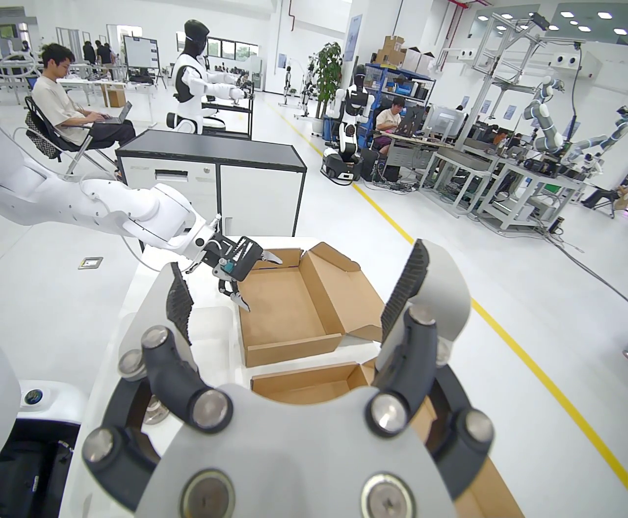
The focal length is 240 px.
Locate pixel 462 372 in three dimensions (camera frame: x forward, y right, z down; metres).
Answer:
(1.357, 0.966, 0.729)

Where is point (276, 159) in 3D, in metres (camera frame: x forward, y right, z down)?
(1.054, -0.113, -0.409)

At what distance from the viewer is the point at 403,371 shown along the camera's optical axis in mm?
67

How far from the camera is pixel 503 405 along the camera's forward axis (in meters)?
1.22

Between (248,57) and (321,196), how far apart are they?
5.01 m

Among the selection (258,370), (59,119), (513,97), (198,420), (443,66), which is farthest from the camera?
(443,66)

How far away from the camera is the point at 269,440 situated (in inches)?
2.08

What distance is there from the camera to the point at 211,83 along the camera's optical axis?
2.29 m

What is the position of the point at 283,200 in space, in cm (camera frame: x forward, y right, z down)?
(108.6, -8.6, -23.1)

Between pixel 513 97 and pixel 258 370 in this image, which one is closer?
pixel 258 370

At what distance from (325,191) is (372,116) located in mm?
1610

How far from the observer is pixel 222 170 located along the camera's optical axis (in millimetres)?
961

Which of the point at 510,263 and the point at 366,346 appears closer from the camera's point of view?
the point at 366,346

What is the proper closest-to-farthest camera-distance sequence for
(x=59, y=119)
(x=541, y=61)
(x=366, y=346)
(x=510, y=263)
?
(x=366, y=346), (x=59, y=119), (x=510, y=263), (x=541, y=61)

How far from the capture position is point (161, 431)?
380mm

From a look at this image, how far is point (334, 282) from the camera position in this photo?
2.342 feet

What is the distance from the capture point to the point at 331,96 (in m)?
4.27

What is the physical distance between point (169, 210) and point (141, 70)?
21.009 ft

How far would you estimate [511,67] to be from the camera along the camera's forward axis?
3135 mm

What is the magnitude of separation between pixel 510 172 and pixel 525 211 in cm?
61.7

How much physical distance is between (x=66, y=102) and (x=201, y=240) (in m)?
2.96

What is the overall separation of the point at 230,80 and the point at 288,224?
6.900ft

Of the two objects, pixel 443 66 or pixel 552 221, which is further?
pixel 443 66
